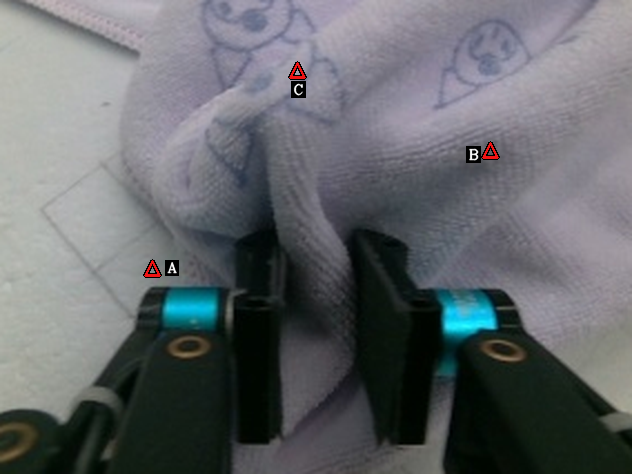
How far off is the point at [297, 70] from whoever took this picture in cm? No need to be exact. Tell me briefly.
8 cm or so.

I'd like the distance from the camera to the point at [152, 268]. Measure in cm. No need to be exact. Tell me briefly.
I'd say 11 cm.

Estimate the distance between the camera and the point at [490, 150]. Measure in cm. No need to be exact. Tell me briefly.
It's 9 cm away.

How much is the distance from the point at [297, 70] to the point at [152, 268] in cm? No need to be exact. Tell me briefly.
That's roughly 6 cm.

